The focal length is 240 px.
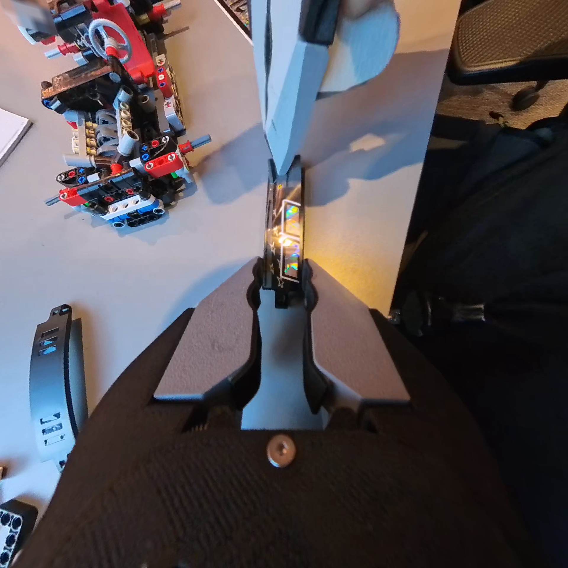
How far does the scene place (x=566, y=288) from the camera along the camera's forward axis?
0.328 ft

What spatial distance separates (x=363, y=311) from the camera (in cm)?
9.3

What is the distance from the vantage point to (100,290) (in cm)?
17.3

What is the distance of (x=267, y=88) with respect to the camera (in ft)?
0.38

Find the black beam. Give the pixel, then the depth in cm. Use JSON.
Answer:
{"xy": [9, 528], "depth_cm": 13.7}

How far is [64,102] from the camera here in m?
0.15

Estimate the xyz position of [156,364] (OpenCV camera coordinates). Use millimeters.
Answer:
(-39, 24, 72)

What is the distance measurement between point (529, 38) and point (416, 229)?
0.16m

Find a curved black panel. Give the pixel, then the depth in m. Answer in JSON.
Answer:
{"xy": [52, 384], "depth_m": 0.144}

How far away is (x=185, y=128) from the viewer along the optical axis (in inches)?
7.76

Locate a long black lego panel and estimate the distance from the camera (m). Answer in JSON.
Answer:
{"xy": [285, 221], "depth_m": 0.147}

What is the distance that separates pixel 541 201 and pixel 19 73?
46.0cm

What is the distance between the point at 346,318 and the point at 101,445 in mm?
77

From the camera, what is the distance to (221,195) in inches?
7.01

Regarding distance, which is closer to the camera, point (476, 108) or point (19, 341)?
point (19, 341)

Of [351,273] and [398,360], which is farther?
[351,273]

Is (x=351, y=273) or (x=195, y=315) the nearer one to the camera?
(x=195, y=315)

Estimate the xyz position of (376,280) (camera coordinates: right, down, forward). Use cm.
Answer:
(5.7, -0.2, 14.7)

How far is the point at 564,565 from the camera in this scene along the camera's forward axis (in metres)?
0.08

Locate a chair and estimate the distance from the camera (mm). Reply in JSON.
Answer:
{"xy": [507, 40], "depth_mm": 191}

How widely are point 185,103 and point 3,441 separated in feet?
0.92
